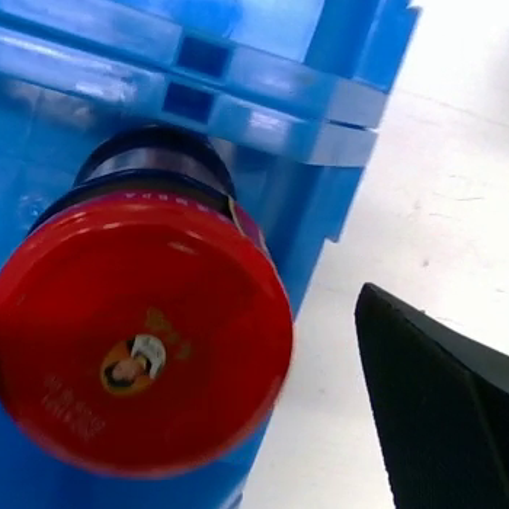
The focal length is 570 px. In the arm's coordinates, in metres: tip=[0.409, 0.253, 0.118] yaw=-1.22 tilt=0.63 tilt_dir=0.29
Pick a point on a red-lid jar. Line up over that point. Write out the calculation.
Red-lid jar: pixel (138, 322)
Going straight down, the gripper lands at: (184, 295)
Offset right in the picture ~ -0.009 m
Offset up in the picture ~ 0.007 m (measured in the arm's xy plane; from this camera angle, the point appears below the landing spot)
Picture right, in the arm's axes = (cos(yaw), sin(yaw)) = (cos(-1.22), sin(-1.22)) = (0.344, -0.939)
Picture up, in the arm's axes = (-sin(yaw), cos(yaw)) = (0.939, 0.344)
Move = offset right * picture right + offset up * picture up = -0.009 * (0.344, -0.939) + 0.007 * (0.939, 0.344) = (0.003, 0.011) m
Goal = tip + move = (0.409, 0.253) + (0.003, 0.011) = (0.412, 0.264) m
Distance to move = sqrt(0.003**2 + 0.011**2) = 0.011 m
Already lined up (within 0.02 m)? 0.011 < 0.02, so yes
